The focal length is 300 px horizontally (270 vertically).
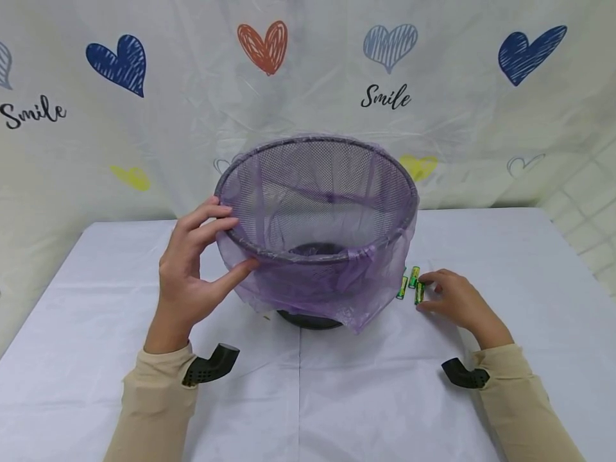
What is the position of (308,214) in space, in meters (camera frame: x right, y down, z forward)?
(0.003, -0.033, 0.537)

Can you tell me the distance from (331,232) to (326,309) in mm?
221

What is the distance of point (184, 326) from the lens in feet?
1.080

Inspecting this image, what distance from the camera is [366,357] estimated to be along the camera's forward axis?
46.7cm

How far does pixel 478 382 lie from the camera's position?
37.7cm

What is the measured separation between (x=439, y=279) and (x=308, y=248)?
241 millimetres

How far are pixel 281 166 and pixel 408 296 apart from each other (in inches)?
13.02

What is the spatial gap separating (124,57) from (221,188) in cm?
27.7

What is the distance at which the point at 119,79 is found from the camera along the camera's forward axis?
1.540 ft

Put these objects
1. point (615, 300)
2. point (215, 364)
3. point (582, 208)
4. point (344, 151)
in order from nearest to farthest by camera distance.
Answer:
1. point (215, 364)
2. point (344, 151)
3. point (615, 300)
4. point (582, 208)

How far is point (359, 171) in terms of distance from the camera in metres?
0.439

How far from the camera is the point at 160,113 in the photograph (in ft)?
1.702

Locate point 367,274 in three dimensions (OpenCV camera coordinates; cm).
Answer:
(6.2, 5.0, 30.3)

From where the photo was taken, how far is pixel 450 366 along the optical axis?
1.326 feet

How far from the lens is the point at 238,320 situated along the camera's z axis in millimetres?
529

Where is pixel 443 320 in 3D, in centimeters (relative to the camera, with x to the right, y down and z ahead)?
(23.0, 16.8, 49.4)

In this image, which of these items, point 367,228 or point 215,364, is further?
point 367,228

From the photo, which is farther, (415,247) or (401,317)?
(415,247)

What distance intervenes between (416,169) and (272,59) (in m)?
0.349

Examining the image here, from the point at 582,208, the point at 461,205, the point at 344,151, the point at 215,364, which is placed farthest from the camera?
the point at 461,205

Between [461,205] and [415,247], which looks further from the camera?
[461,205]

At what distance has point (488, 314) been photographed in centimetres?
41.3

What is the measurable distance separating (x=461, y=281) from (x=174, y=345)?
15.69 inches
